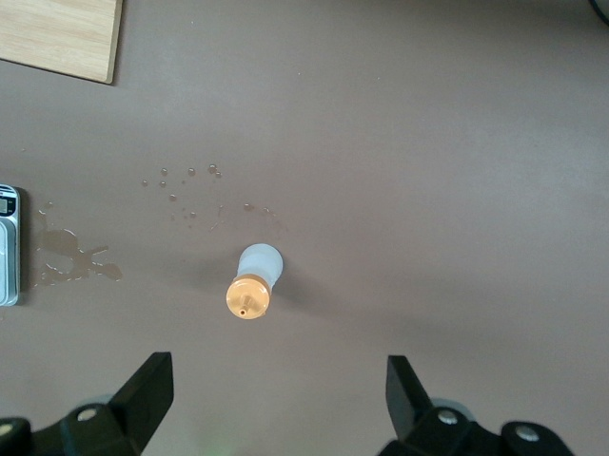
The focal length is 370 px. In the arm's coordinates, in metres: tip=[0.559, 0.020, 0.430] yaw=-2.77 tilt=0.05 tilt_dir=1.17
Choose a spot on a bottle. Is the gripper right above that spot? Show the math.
Bottle: pixel (261, 261)
Going straight down, the gripper lands at: (307, 225)
Offset right in the image: about -0.064 m
Offset up in the image: about -0.041 m
Image right, in the arm's axes = (cos(yaw), sin(yaw)) = (cos(-2.77), sin(-2.77)) = (-0.932, -0.363)
Image up, in the arm's axes = (-sin(yaw), cos(yaw)) = (0.363, -0.932)
Move = offset right * image right + offset up * image up = -0.064 * (-0.932, -0.363) + (-0.041) * (0.363, -0.932) = (0.045, 0.061) m
Target = tip + move = (0.559, 0.020) + (0.045, 0.061) = (0.604, 0.081) m
Length of the move = sqrt(0.045^2 + 0.061^2) = 0.076 m
Lined up (within 0.02 m)? 0.076 >= 0.02, so no
